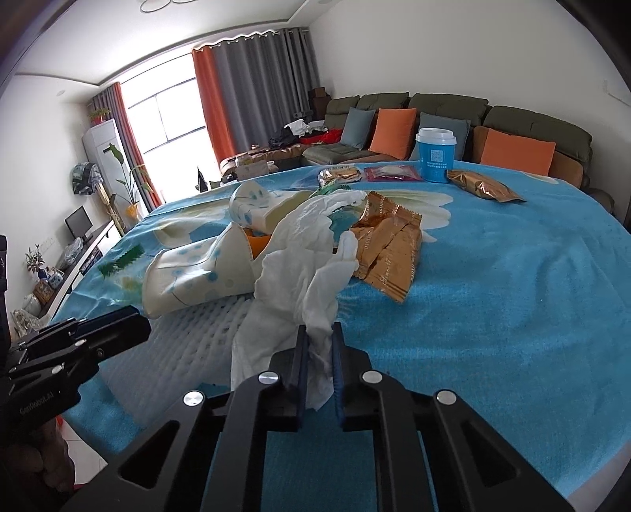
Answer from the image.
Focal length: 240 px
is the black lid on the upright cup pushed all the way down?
The lid on the upright cup is white, not black, and it looks seated on the rim.
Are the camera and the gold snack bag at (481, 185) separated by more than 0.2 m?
Yep.
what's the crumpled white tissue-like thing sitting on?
It's on the table with the blue cloth, in front of the gripper.
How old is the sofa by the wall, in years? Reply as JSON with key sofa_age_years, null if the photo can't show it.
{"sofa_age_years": null}
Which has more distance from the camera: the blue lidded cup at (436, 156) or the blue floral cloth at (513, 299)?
The blue lidded cup.
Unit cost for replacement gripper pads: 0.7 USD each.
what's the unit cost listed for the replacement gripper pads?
The replacement gripper pads are listed at 0.7 USD each.
